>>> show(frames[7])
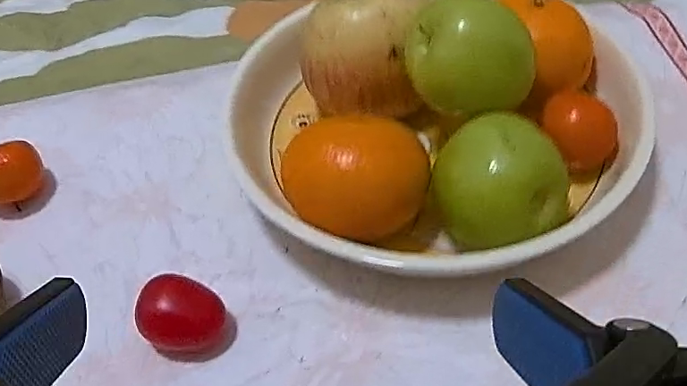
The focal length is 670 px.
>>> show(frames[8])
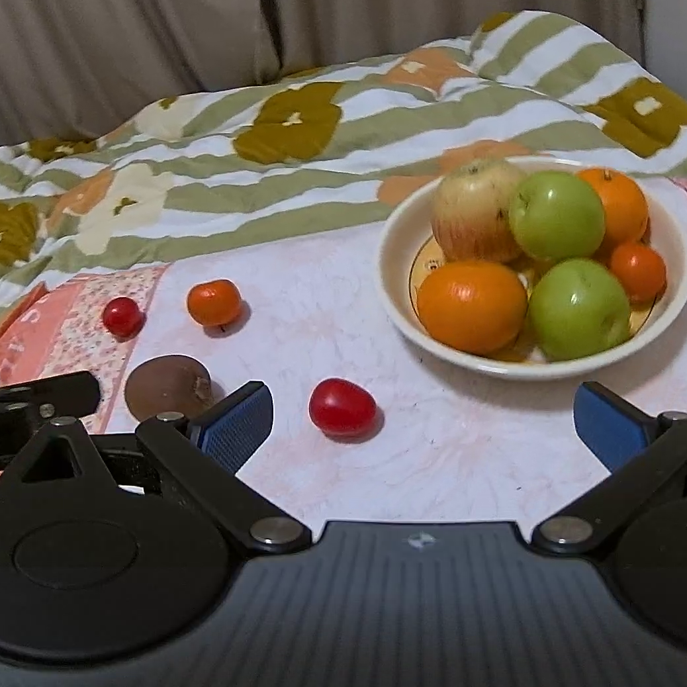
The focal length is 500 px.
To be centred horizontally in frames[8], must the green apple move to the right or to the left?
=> left
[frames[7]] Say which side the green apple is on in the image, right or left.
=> right
